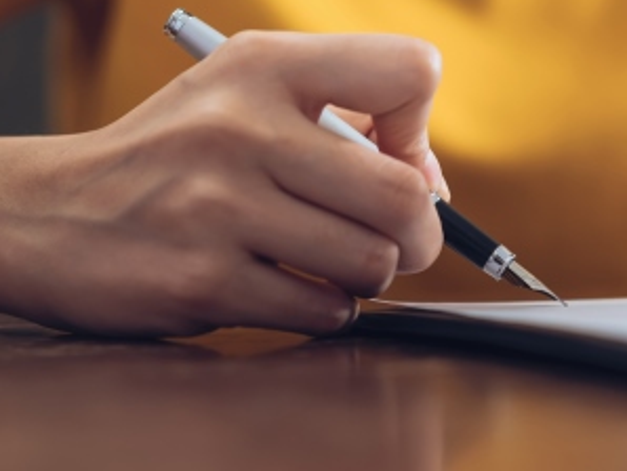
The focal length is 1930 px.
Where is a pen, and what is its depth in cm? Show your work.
Pixel: (337, 127)
Opposite edges: (173, 13), (560, 303)
Size in pixels = √((560 − 173)² + (303 − 13)²) = 484 px
Actual size ≈ 13.0 cm
Distance from the camera = focal length × actual size ÷ size in pixels = 1930 × 13.0 ÷ 484 = 51.8 cm
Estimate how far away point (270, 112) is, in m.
0.516
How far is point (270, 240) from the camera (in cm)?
51.4
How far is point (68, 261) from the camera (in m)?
0.517
